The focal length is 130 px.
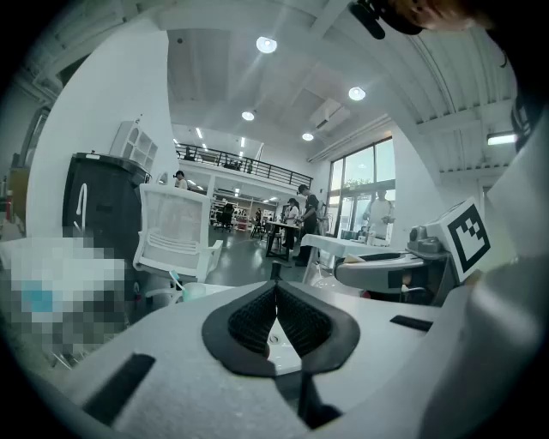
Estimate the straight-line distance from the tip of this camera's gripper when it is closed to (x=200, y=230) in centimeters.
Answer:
74.0

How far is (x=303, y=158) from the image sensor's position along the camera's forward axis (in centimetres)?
680.4

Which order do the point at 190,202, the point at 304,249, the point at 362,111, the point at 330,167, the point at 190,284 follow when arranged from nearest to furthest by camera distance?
the point at 190,284 < the point at 190,202 < the point at 304,249 < the point at 362,111 < the point at 330,167

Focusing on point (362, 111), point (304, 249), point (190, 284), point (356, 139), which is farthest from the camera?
point (356, 139)

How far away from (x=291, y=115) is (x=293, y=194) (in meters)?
3.761

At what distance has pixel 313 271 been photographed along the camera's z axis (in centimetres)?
123.3

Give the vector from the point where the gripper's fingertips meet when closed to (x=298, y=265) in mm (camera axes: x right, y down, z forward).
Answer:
(496, 937, 2491)

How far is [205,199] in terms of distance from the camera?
2.087ft

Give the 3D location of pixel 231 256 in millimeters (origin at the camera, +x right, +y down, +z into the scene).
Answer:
(-855, 763, 2426)

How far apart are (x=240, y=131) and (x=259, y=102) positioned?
1.601 m

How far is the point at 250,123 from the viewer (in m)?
5.191

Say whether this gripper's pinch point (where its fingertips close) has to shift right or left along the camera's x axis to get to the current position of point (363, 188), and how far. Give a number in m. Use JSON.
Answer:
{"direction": "right", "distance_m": 3.515}

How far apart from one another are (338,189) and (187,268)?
637.8 cm

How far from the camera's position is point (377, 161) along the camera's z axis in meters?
3.986

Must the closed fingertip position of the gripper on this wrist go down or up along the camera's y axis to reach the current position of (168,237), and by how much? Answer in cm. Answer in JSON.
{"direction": "down", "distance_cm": 6.9}

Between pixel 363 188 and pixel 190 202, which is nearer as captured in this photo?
pixel 190 202

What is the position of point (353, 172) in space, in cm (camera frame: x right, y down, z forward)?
(346.9, -199.2, 504.2)

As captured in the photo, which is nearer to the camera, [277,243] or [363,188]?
[277,243]

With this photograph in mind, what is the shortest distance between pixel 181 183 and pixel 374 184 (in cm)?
635.6

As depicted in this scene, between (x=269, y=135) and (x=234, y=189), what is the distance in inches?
127.23

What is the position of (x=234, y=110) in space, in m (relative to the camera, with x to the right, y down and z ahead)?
(-1.750, -4.717, 4.588)

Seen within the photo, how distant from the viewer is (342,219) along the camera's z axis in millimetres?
5251

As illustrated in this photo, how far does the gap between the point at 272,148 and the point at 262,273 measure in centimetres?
627.5

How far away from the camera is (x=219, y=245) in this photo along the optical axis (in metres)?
0.883

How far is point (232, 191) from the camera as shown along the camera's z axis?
20.923ft

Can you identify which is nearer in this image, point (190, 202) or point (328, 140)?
point (190, 202)

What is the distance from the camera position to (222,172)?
217.15 inches
